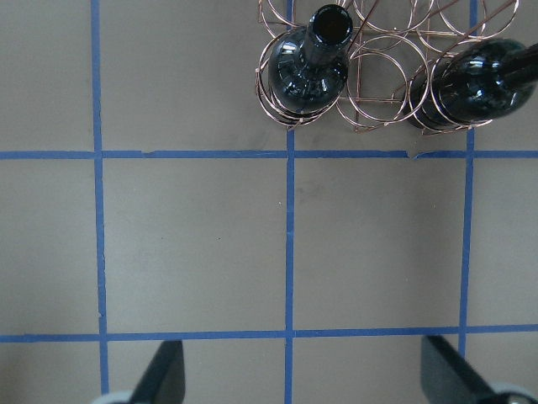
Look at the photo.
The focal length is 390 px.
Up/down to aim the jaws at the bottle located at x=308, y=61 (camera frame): up
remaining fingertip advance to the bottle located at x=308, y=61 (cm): 14.6
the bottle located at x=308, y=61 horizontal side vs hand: right
